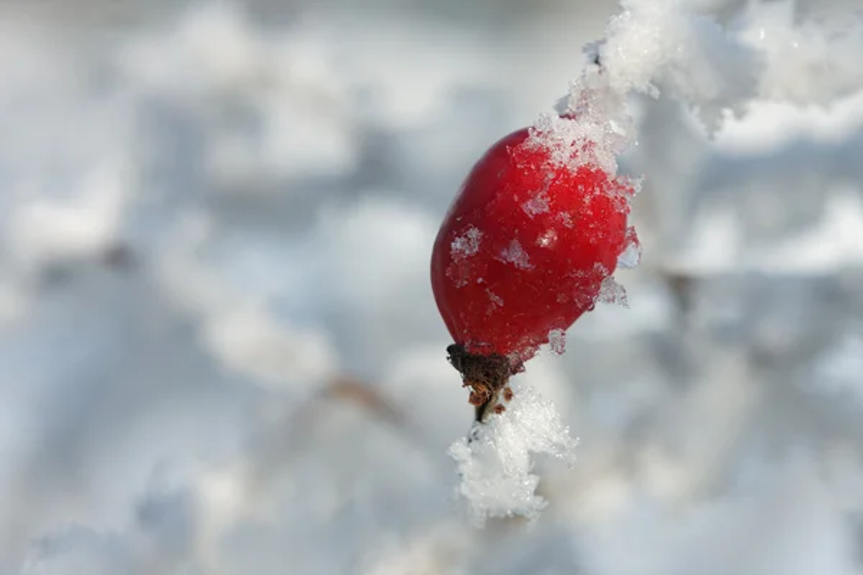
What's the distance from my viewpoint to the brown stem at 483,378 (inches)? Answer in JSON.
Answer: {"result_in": 3.3}
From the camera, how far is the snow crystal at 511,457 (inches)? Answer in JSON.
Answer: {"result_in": 3.6}
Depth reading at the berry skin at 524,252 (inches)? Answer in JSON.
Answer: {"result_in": 3.1}
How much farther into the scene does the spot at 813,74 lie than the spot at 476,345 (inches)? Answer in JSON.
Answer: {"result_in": 1.0}
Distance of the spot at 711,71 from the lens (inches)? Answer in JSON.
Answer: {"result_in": 3.9}
